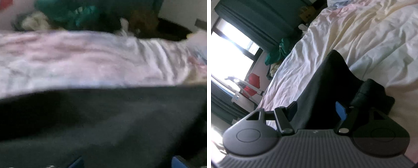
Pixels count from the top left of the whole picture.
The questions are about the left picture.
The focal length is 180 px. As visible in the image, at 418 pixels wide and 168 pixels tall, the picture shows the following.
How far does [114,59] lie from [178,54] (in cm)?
45.8

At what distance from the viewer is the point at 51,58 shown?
1.794 ft

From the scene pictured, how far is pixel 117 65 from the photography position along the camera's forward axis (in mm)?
597

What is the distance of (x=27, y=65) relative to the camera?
47.2 cm

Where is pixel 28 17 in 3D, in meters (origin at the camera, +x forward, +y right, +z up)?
(1.490, -0.685, 0.616)

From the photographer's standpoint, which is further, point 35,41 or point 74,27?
point 74,27

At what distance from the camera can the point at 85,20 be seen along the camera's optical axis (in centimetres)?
150.7

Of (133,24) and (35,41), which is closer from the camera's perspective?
(35,41)

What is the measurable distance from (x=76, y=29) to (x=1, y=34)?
993mm

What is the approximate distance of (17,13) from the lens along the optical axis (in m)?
1.614

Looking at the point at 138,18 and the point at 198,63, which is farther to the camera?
the point at 138,18

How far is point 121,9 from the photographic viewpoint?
80.34 inches

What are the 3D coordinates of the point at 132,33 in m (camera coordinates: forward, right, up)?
(1.627, 0.246, 0.468)

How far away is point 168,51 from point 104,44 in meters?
0.393

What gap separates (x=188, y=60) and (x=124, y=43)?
0.377 m

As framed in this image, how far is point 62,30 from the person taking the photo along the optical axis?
1547 millimetres

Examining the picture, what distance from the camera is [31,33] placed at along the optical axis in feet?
2.220
